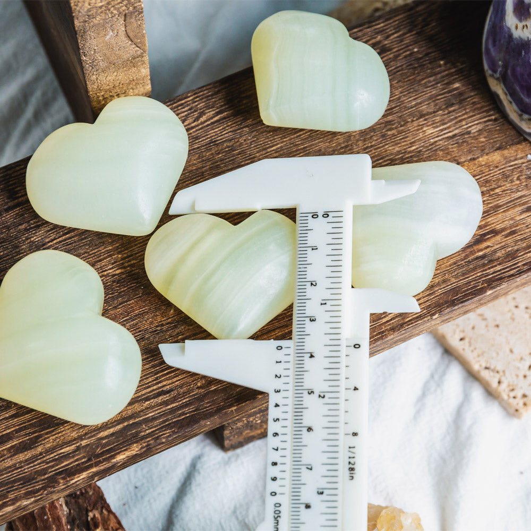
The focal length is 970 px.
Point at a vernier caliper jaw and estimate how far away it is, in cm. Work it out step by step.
Pixel: (290, 186)
Edge pixels: (176, 195), (418, 180)
Apparent span = √((418 − 176)² + (195 − 180)²) = 242 px
Actual span ≈ 6.9 cm
Distance = focal length × actual span ÷ apparent span = 970 × 6.9 ÷ 242 = 27.7 cm
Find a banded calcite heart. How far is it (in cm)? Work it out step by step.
Pixel: (110, 169)
Edge pixels: (32, 204), (185, 133)
Apparent span = √((185 − 32)² + (204 − 133)²) = 169 px
Actual span ≈ 4.9 cm
Distance = focal length × actual span ÷ apparent span = 970 × 4.9 ÷ 169 = 28.1 cm
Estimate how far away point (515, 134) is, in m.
0.310
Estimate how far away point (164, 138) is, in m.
0.284
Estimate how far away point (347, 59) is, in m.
0.291
